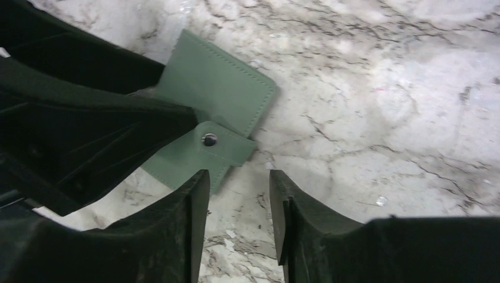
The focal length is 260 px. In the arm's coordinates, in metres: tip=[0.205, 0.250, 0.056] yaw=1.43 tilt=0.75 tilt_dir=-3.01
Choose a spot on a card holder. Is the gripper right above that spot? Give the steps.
Card holder: at (218, 88)
Spot straight below the gripper: (256, 158)
Error right in the picture ≈ -0.022 m
Error up in the picture ≈ 0.050 m
Picture right, in the arm's axes = (cos(yaw), sin(yaw)) = (cos(1.43), sin(1.43)) = (0.140, 0.990)
Picture up, in the arm's axes = (-sin(yaw), cos(yaw)) = (-0.990, 0.140)
Move = error right × picture right + error up × picture up = -0.022 × (0.140, 0.990) + 0.050 × (-0.990, 0.140) = (-0.053, -0.015) m
Goal = tip + move = (0.205, 0.250) + (-0.053, -0.015) = (0.152, 0.235) m
Distance to move = √((-0.053)² + (-0.015)²) = 0.055 m
Lined up (within 0.02 m)? 0.055 ≥ 0.02, so no
